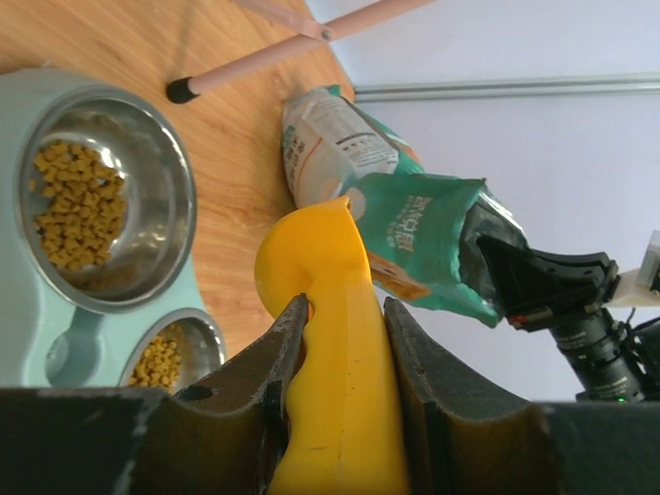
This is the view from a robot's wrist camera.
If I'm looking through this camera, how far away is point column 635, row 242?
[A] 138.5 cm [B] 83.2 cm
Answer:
B
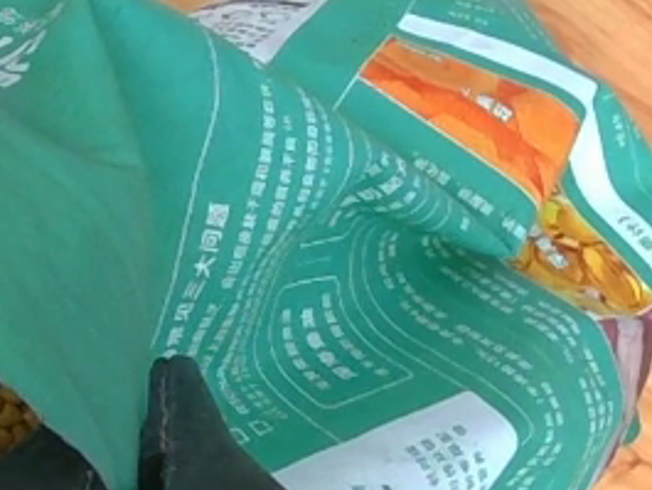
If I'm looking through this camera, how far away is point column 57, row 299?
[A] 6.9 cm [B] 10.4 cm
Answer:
B
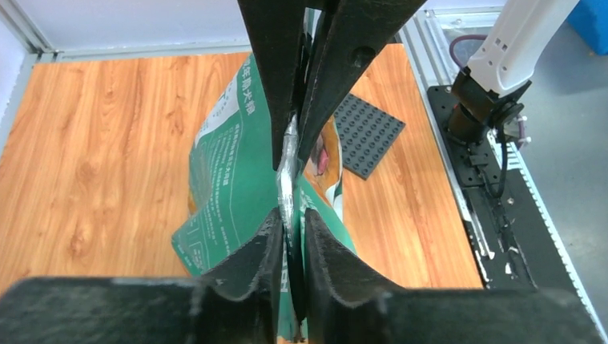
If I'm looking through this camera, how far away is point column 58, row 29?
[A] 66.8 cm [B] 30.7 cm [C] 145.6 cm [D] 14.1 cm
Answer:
A
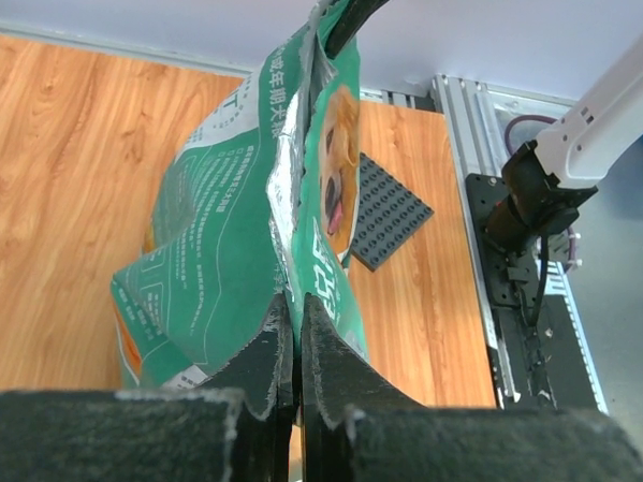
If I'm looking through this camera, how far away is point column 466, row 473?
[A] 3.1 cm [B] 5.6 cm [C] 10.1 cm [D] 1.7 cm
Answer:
A
